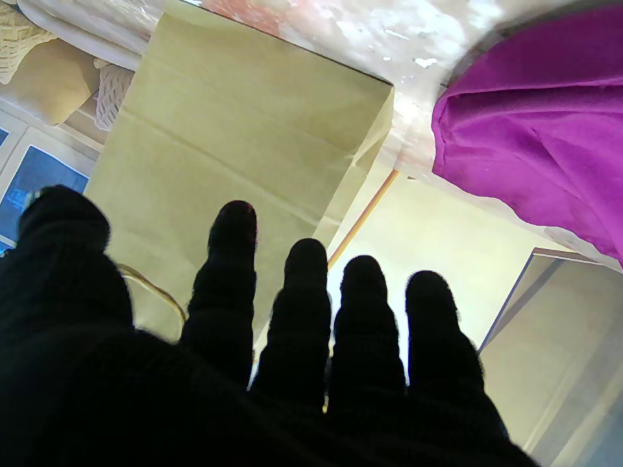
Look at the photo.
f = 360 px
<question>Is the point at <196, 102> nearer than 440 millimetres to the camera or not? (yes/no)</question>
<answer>Yes</answer>
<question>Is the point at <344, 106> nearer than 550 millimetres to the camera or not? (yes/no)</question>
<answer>Yes</answer>
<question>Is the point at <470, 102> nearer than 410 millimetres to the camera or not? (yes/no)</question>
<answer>Yes</answer>
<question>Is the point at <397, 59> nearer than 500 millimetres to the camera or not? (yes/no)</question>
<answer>Yes</answer>
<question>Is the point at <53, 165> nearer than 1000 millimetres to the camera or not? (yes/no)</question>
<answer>Yes</answer>
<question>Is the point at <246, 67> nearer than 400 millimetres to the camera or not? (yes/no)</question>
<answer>Yes</answer>
